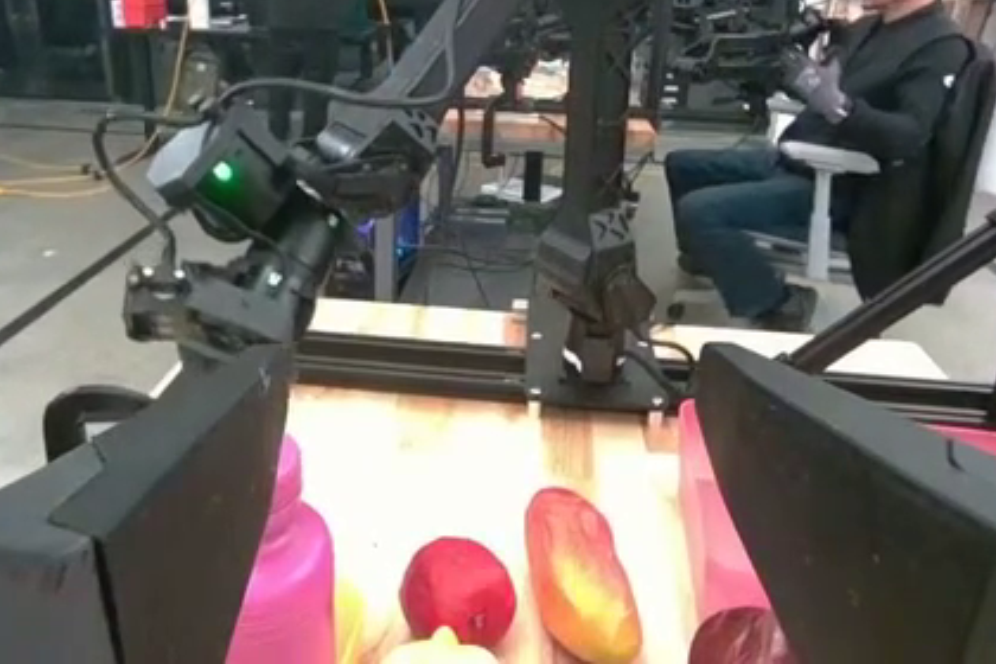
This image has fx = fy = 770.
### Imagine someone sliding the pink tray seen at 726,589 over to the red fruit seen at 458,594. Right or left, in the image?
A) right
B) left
B

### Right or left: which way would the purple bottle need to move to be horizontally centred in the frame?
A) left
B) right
B

